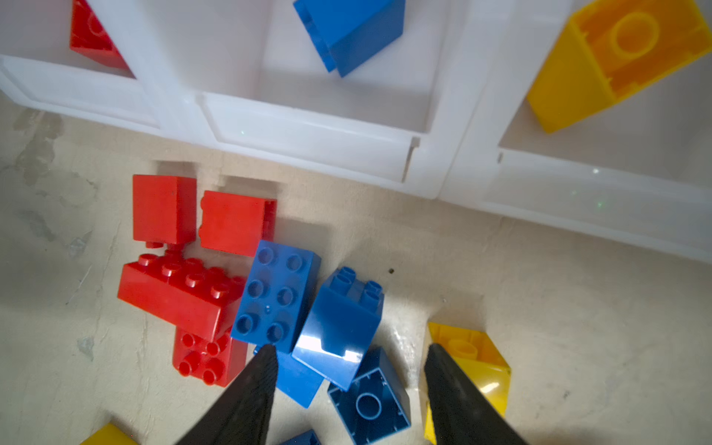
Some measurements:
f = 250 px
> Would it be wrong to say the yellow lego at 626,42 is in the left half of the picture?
Yes
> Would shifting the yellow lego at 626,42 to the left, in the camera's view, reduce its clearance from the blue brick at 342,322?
Yes
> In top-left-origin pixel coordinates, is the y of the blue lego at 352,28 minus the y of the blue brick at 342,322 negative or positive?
Negative
